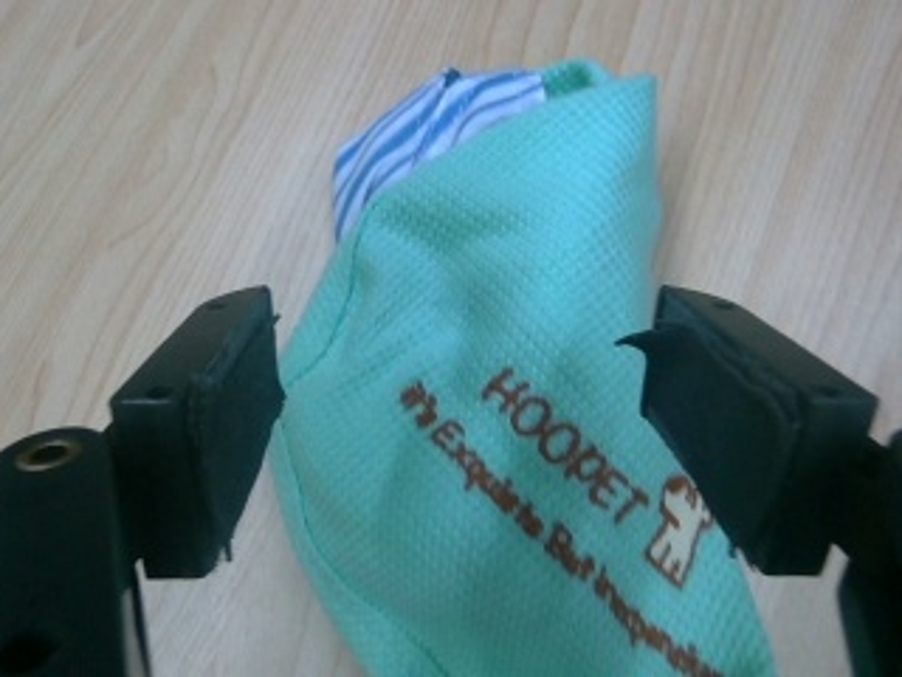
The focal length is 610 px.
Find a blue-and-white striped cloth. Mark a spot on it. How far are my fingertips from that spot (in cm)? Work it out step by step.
Where the fingertips would meet: at (474, 349), depth ~ 11.2 cm
Blue-and-white striped cloth: at (458, 105), depth ~ 16.7 cm
Ahead = object depth - fingertip depth = 16.7 - 11.2 = 5.5 cm
Right of the fingertips ~ 0.0 cm
Down from the fingertips ~ -6.6 cm
Total distance = sqrt(ahead**2 + right**2 + down**2) = sqrt(5.5**2 + 0.0**2 + (-6.6)**2) = 8.6 cm
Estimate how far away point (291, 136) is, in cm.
21.1
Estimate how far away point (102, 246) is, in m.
0.211
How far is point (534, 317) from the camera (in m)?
0.135
